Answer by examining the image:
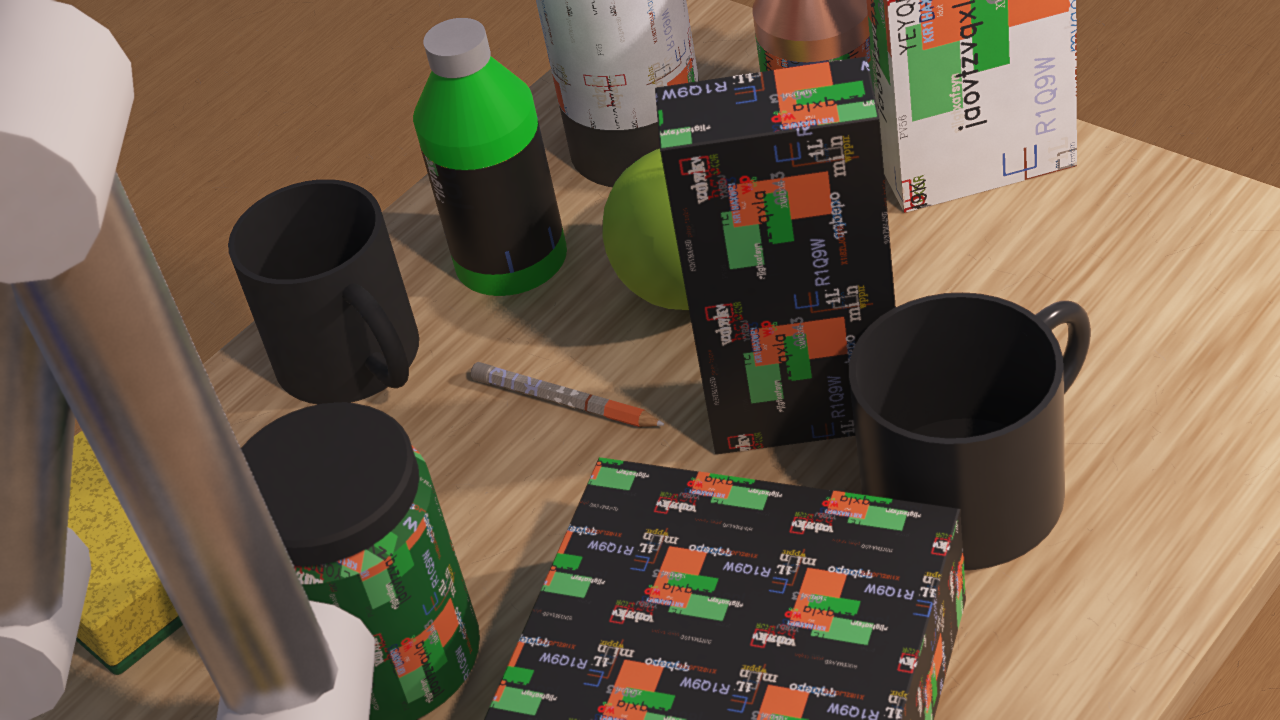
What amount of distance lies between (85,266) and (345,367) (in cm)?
43.3

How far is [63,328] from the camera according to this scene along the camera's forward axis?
24.09 inches

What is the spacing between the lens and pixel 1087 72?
2533mm

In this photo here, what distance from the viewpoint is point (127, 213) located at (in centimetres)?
60.9

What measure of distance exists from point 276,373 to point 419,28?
5.927ft

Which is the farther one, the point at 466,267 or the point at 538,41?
the point at 538,41

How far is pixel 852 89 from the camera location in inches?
34.12

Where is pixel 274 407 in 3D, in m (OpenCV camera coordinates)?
(-0.182, 0.024, 1.053)

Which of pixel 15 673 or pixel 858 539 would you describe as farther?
pixel 858 539

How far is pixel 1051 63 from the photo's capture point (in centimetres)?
104.1

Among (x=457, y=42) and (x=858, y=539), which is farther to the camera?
(x=457, y=42)

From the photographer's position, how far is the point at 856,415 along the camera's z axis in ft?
2.94

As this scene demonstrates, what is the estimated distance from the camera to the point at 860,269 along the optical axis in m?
0.91

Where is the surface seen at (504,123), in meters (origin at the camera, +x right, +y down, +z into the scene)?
(-0.065, -0.114, 1.019)

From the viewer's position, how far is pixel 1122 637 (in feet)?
2.89

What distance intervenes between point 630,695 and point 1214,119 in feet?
5.89

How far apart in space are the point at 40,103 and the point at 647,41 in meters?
0.54
